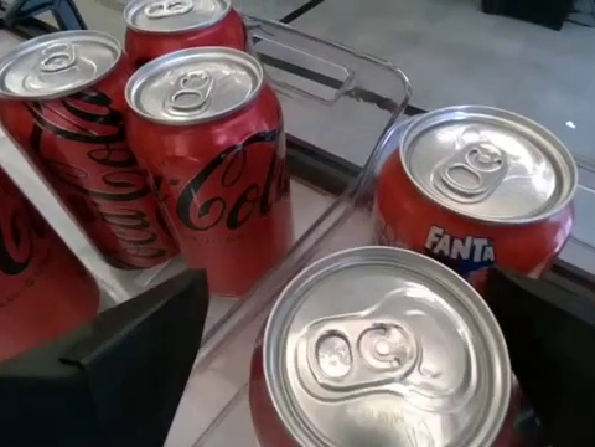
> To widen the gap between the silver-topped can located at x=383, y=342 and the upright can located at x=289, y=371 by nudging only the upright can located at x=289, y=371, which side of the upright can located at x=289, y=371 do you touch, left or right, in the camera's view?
right
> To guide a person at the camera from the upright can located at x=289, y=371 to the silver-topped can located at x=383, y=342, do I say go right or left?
right
